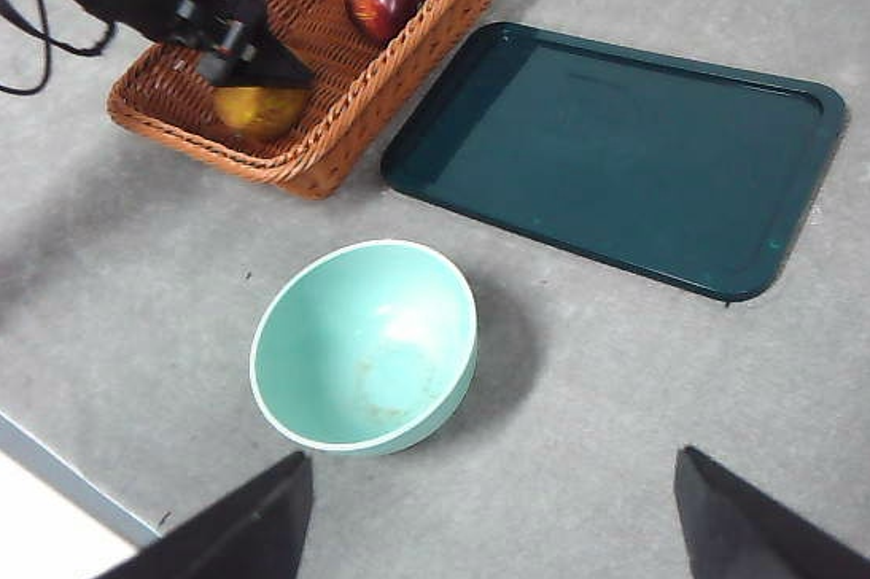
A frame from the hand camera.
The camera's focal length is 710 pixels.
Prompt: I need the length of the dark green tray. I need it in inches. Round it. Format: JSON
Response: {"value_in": 11}

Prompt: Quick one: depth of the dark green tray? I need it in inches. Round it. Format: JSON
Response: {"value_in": 18}

